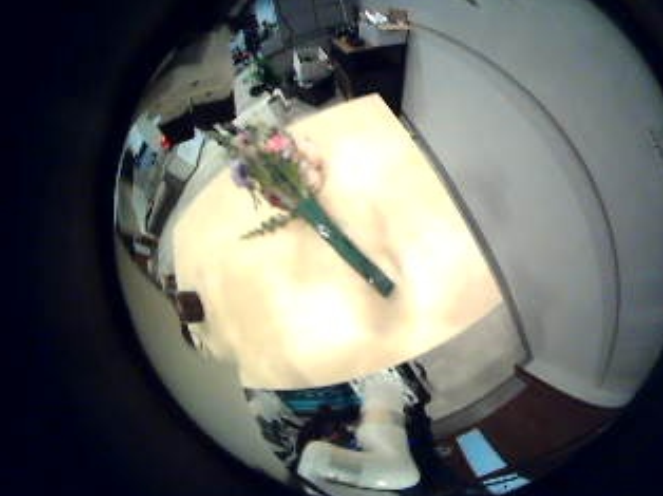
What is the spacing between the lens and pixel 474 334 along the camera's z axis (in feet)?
2.523

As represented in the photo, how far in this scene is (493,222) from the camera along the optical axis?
0.570 m

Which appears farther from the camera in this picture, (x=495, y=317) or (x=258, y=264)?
(x=495, y=317)

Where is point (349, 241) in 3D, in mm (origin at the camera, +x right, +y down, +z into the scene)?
(37, -13, 341)

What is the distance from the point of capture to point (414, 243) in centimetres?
31.8

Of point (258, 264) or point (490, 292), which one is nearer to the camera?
point (490, 292)

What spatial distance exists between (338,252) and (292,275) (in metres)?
0.148

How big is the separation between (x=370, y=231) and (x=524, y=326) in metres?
1.376

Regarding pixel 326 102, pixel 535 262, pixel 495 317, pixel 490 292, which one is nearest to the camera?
pixel 490 292

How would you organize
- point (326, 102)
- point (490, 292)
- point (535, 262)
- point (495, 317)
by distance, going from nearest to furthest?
point (490, 292) < point (535, 262) < point (495, 317) < point (326, 102)

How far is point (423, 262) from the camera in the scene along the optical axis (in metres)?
0.309

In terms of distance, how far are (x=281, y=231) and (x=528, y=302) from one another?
1341 millimetres

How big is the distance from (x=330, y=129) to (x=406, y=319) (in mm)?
563

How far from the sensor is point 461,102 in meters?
0.379

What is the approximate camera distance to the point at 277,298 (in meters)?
0.425

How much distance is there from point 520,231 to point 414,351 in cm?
77.2

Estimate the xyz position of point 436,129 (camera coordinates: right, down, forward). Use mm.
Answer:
(631, -796, 703)

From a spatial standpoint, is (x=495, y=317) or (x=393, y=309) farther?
(x=495, y=317)

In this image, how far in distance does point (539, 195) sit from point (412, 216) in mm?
598

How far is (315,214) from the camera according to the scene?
35.0 centimetres

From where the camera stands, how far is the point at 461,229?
0.280 m

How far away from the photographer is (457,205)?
0.868 m

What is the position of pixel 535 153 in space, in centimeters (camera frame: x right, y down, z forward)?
(67.5, -32.1, 16.1)
